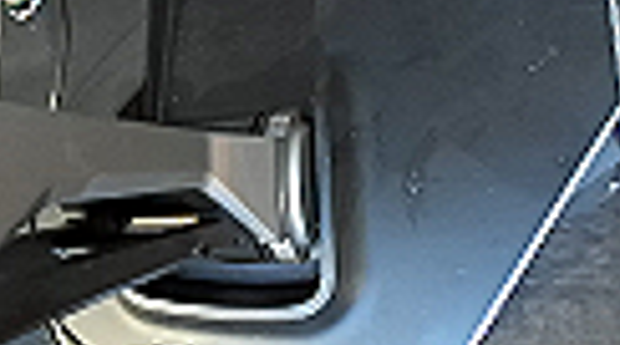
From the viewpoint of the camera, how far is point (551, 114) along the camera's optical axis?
368mm

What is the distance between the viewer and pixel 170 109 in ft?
1.54

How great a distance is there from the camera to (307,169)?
1.143ft

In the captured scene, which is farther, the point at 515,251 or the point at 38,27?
the point at 38,27

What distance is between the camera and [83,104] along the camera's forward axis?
47.0 centimetres

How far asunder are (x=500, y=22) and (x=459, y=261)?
0.650ft

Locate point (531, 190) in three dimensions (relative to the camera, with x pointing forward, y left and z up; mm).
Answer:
(365, -169, -13)

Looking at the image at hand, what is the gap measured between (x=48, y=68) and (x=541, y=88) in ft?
1.66

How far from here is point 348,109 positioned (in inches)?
15.82

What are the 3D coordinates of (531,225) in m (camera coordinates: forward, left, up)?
(0.363, -0.168, -0.041)

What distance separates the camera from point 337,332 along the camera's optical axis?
38.4cm

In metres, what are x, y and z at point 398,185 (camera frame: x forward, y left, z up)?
(0.386, -0.074, -0.011)

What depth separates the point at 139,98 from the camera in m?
0.45

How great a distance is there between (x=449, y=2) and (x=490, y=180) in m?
0.15

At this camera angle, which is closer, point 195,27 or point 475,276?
point 475,276

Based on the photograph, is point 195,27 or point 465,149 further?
point 195,27

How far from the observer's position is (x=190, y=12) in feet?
1.61

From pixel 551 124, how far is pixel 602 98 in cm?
3.9

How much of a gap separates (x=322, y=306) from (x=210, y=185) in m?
0.18

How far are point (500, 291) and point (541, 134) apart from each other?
12.6 cm

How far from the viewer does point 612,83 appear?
1.184 feet
